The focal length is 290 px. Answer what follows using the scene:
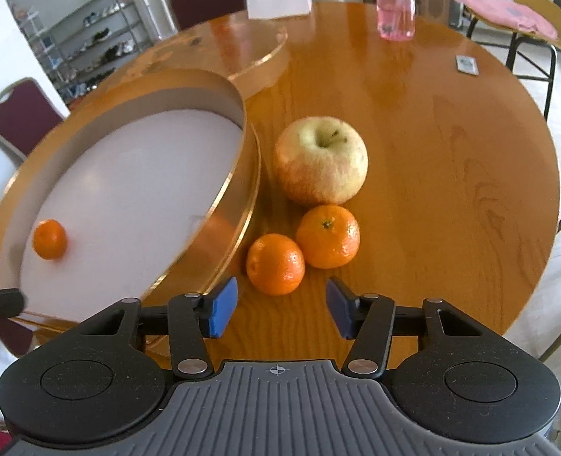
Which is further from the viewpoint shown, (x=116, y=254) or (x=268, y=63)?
(x=268, y=63)

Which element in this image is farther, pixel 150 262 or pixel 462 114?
pixel 462 114

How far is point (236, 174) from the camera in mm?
183

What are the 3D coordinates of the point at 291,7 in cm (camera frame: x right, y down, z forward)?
(2.6, -54.0, 55.7)

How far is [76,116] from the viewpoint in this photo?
1.071ft

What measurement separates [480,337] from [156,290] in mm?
148

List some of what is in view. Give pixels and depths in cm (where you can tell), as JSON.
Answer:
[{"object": "small remote", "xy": [467, 64], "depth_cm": 35.7}, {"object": "wooden table", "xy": [429, 136], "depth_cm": 28.3}, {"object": "apple", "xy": [321, 161], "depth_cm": 20.4}, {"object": "big round tray", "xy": [247, 189], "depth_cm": 20.4}, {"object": "pink water bottle", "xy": [394, 6]}]

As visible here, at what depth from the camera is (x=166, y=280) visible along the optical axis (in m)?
0.15

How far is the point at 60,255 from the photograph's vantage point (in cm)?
25.5

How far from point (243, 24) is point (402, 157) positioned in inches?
17.37

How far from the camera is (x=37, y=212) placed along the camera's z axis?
31.9 centimetres

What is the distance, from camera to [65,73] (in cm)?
232.8

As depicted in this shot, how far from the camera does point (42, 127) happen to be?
1.06 meters

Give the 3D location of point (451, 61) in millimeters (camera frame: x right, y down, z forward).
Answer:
(294, -283, 371)

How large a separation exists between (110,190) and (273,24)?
0.41 m

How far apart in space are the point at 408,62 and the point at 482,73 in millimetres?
137

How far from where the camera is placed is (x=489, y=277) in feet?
0.62

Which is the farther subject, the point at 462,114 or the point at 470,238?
the point at 462,114
